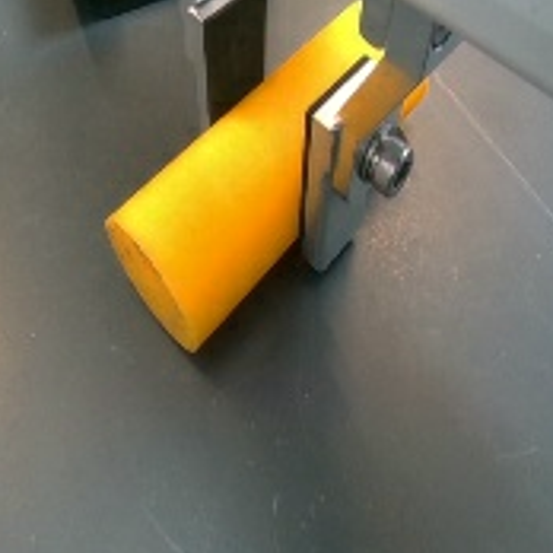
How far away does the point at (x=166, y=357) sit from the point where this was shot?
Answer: Around 13 cm.
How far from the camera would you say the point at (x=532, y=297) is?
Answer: Around 14 cm.
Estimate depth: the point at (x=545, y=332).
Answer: Around 14 cm.
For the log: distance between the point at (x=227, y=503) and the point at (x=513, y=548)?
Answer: Around 6 cm.
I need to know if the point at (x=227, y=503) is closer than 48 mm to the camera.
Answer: No.
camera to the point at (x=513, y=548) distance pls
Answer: Around 11 cm.
